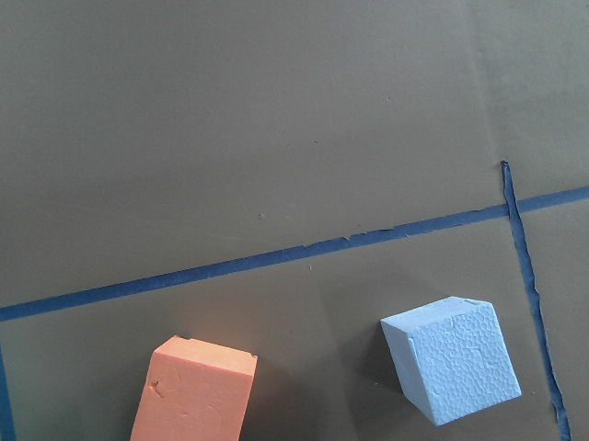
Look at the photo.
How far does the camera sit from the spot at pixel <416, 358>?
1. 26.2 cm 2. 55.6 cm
1. 26.2 cm

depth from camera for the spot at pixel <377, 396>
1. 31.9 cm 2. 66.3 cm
1. 31.9 cm

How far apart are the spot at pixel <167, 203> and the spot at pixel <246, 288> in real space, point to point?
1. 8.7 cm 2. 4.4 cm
1. 8.7 cm

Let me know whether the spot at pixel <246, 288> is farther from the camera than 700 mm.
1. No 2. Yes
1. No

